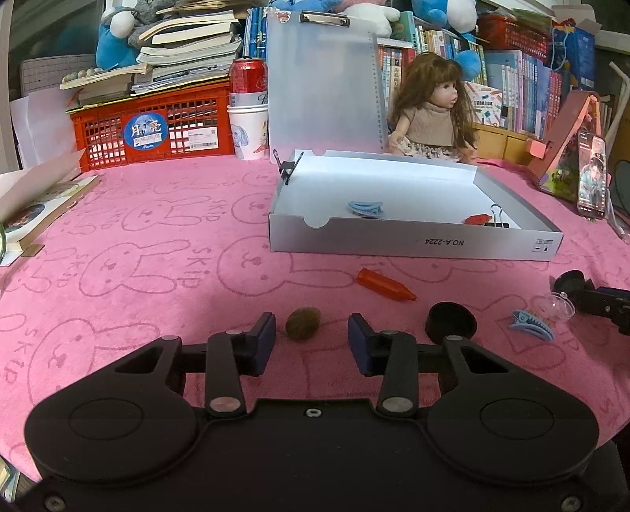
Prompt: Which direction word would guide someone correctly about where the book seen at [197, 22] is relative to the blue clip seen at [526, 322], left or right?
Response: left

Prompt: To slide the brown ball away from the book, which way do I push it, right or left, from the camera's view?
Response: right

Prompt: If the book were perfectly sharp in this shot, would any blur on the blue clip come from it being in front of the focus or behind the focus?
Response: in front of the focus

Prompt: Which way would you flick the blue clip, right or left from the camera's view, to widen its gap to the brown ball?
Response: right

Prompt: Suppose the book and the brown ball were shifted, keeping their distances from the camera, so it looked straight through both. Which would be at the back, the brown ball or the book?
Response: the book

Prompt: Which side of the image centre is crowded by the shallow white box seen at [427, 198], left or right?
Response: right

